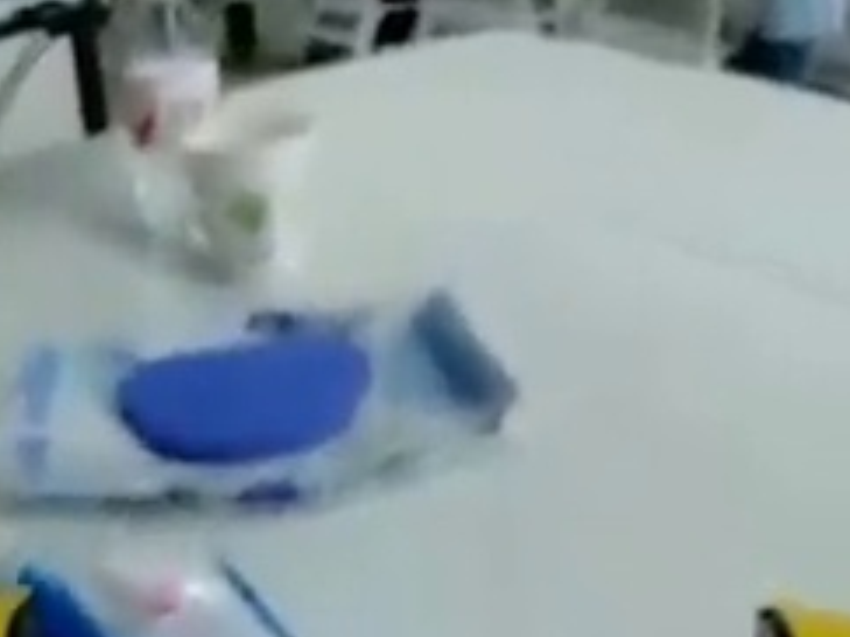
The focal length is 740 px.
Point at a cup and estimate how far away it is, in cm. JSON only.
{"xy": [250, 159], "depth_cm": 37.7}
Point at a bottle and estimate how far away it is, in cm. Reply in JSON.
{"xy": [169, 71], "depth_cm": 41.8}
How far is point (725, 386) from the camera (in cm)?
32.0
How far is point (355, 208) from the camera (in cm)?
50.8
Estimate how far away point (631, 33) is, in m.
2.390
